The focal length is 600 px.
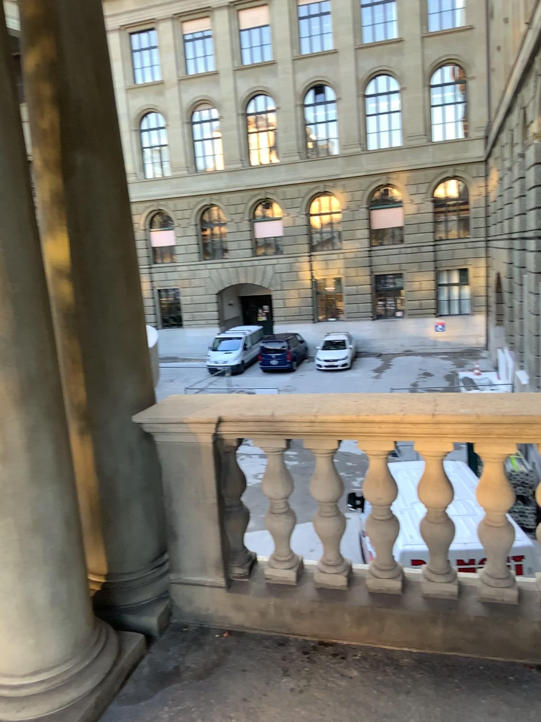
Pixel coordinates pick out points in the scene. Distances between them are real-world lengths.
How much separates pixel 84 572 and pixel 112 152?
5.69ft

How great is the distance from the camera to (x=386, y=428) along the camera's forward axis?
2.33 metres

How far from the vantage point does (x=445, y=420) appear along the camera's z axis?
89.1 inches

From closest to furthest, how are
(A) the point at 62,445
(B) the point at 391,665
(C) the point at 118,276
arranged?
(A) the point at 62,445, (B) the point at 391,665, (C) the point at 118,276

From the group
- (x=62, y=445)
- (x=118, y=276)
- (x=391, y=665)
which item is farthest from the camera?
(x=118, y=276)

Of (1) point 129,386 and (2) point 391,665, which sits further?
(1) point 129,386

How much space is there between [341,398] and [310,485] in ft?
1.39

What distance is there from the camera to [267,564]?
2656 millimetres

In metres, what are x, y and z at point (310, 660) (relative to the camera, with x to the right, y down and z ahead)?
(0.16, 1.24, 2.41)

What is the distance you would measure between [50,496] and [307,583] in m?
1.17

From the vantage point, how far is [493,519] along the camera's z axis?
2.35 m

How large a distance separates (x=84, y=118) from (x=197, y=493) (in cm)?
166

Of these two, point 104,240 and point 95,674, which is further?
point 104,240

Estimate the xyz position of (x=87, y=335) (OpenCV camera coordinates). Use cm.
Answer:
(-79, -8, 261)

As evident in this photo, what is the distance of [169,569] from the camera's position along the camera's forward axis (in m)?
2.83

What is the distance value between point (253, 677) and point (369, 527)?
741 millimetres

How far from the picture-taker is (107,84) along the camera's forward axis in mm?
2523

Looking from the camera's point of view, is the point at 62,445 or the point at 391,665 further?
the point at 391,665

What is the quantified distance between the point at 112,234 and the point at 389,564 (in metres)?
1.84

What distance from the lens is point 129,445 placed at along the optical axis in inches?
106

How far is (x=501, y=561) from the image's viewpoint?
236 cm

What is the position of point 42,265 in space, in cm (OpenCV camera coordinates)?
(-81, -32, 214)

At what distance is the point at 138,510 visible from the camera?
2777mm
